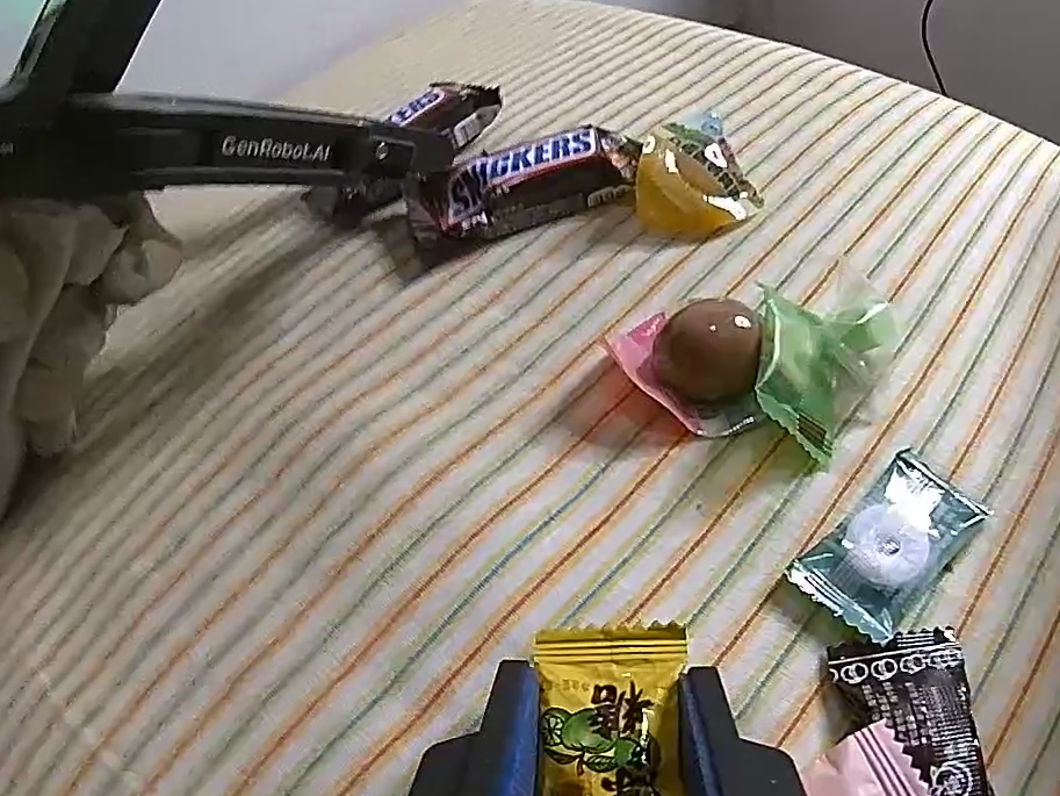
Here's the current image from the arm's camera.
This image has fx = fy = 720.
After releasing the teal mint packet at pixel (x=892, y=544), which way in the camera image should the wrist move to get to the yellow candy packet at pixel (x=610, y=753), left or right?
Left
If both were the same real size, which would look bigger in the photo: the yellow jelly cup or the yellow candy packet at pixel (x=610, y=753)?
The yellow candy packet
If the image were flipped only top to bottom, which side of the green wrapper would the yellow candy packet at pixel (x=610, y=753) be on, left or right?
Left
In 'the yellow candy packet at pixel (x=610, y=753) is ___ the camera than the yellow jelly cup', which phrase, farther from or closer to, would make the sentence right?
Closer to
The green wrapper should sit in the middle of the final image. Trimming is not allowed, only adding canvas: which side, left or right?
Right
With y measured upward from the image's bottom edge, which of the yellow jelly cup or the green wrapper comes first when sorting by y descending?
The yellow jelly cup
